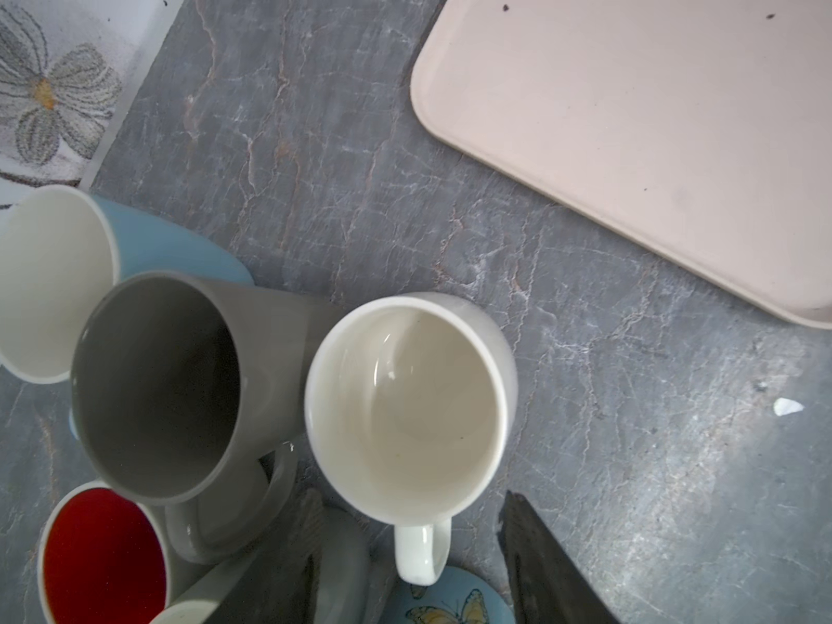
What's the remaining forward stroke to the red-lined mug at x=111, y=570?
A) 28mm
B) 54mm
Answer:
B) 54mm
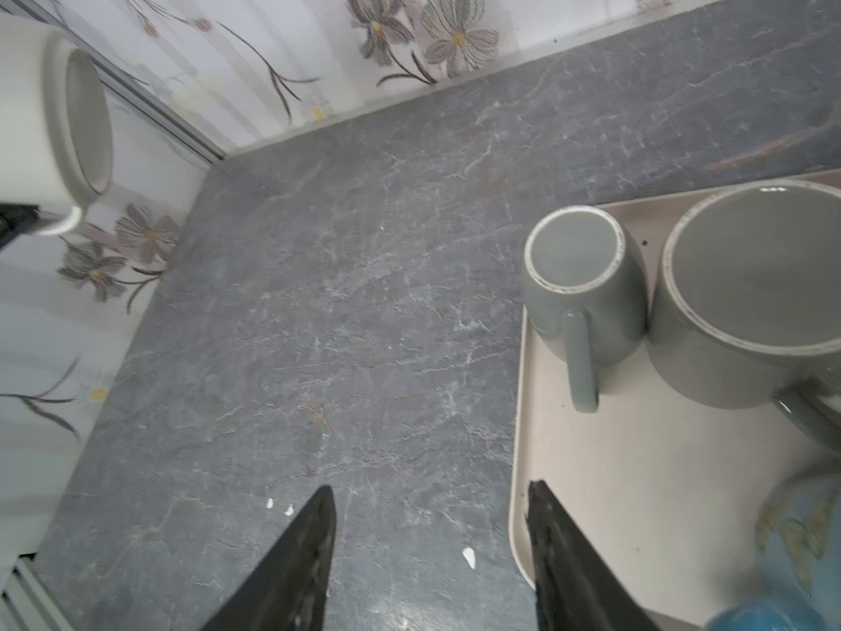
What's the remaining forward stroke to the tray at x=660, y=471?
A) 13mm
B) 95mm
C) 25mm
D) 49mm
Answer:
B) 95mm
